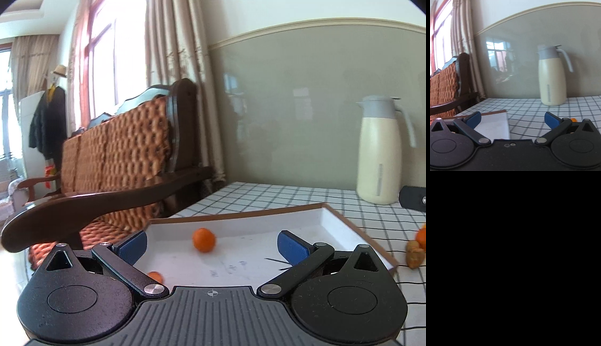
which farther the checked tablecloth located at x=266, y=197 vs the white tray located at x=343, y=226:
The checked tablecloth
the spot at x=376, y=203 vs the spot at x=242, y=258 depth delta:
89 millimetres
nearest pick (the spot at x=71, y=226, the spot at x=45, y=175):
The spot at x=71, y=226
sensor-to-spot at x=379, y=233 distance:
266 millimetres
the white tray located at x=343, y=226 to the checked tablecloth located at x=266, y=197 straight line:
282 millimetres
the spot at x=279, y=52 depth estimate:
539 millimetres
